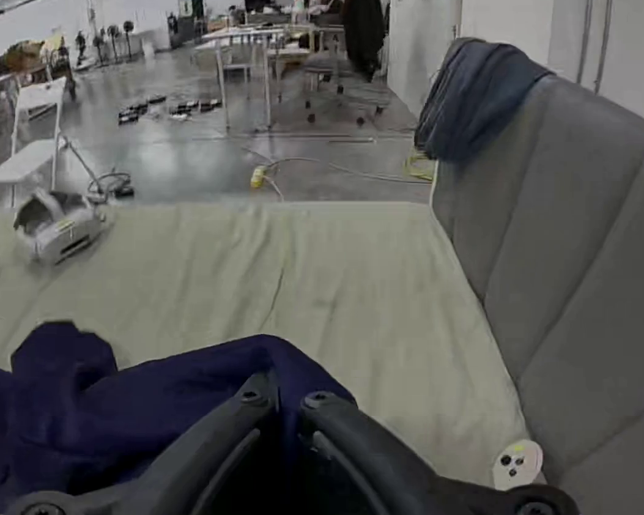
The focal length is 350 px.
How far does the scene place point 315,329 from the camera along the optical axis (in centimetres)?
51.4

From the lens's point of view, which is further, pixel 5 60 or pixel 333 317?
pixel 5 60

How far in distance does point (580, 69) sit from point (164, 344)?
1.654m

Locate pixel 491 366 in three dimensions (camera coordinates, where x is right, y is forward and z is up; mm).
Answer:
(247, 460, -161)

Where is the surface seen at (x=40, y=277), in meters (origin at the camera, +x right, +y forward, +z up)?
(-0.570, 0.556, -0.057)

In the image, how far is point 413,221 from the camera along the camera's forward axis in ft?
2.445

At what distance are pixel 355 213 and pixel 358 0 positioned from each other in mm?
2104

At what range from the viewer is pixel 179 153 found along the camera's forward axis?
2193 mm

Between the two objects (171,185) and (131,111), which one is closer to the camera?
(171,185)

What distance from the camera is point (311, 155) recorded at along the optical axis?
7.007 ft

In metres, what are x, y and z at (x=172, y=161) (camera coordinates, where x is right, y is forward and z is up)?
(-0.982, 2.088, 0.626)

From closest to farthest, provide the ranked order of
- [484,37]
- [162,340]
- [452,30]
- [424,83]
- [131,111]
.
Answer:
[162,340] → [484,37] → [452,30] → [424,83] → [131,111]

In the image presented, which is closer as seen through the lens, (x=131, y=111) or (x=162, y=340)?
(x=162, y=340)

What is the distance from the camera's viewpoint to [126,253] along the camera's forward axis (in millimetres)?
631

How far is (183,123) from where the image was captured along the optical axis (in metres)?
2.693

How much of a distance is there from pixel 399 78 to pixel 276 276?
3217mm

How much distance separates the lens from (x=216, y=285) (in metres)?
0.580

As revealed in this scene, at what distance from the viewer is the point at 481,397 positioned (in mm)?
423

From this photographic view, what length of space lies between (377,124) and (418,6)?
41.86 inches

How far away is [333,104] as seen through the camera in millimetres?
2952

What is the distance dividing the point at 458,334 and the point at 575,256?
235 millimetres

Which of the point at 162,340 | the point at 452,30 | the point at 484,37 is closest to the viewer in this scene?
the point at 162,340

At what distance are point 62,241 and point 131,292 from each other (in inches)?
8.84
